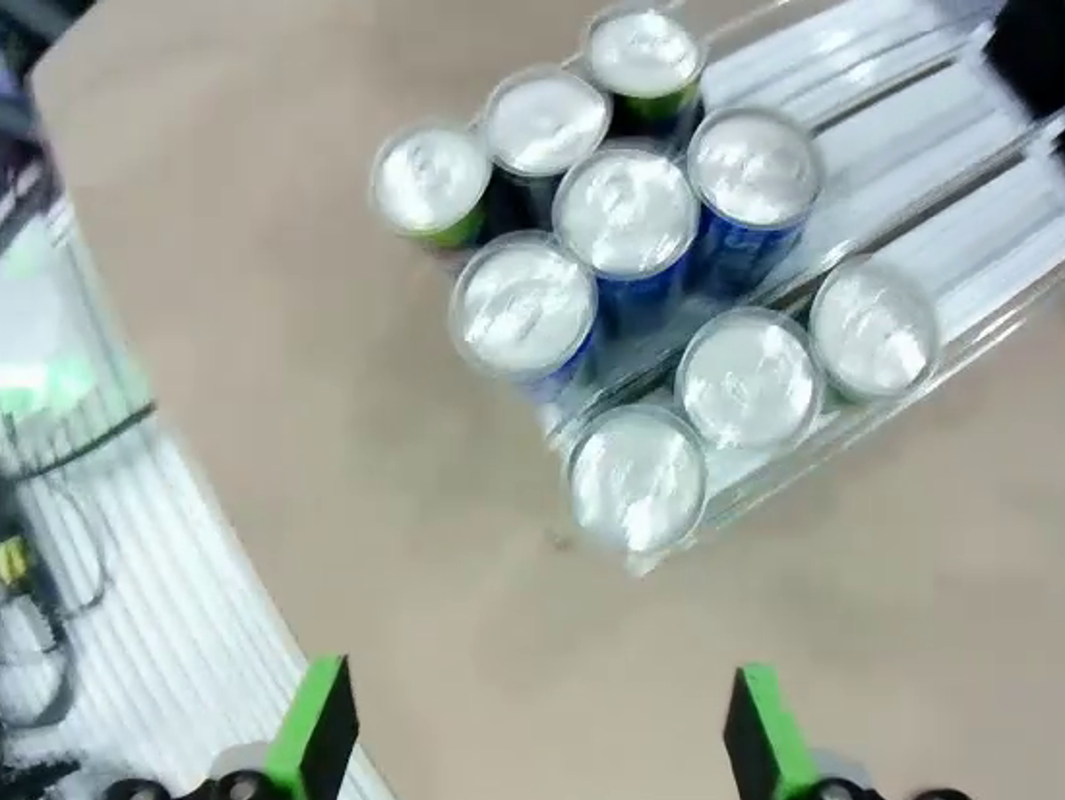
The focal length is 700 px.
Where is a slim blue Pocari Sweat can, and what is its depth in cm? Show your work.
Pixel: (523, 295)
Edge pixels: (494, 376), (563, 252)
Size in the image = sqrt((563 - 494)^2 + (376 - 252)^2) = 142 px
Physical size ≈ 5.1 cm
Depth = focal length * physical size / size in the image = 700 * 5.1 / 142 = 25.1 cm
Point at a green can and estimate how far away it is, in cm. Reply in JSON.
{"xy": [434, 169], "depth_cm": 26.4}
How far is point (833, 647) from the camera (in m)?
0.366
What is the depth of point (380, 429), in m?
0.406
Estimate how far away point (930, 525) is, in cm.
35.3
